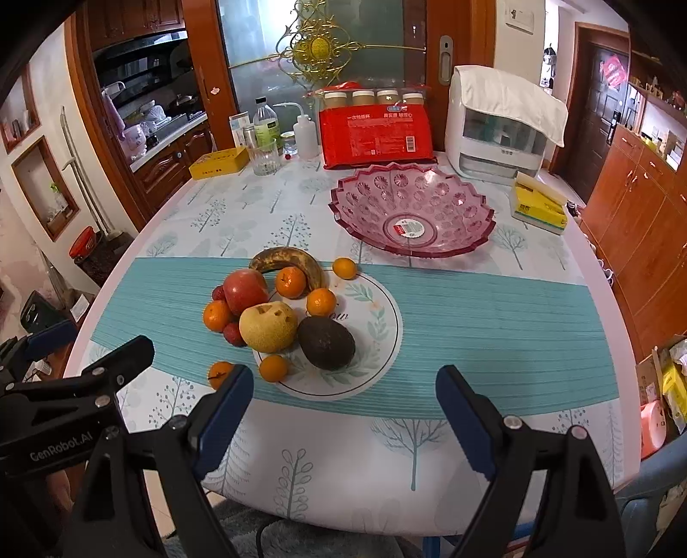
[request] Suppose the picture is mirrored left-to-right. Is the dark fruit located at 327,344 then to the right or left of the yellow tissue pack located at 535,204?
[reply] right
[request] Which vertical edge of the frame is the closest one to the yellow tissue pack, right or left?
[reply] right
[request] Should a person facing the camera turn right to look at the cloth located at 492,95?
[reply] no
[request] If you index the photo as a matrix with rows counted from the top, does the dark fruit located at 327,344 sit in a later row than the yellow tissue pack?
[reply] yes
[request] If you push the cloth located at 492,95 toward the centre of the photo, on which side of it are you, left or right?
[reply] right
[request] If detections are sorted by top-left-origin y in ascending order, which comes first, the dark fruit located at 327,344 or the yellow tissue pack?
[reply] the yellow tissue pack
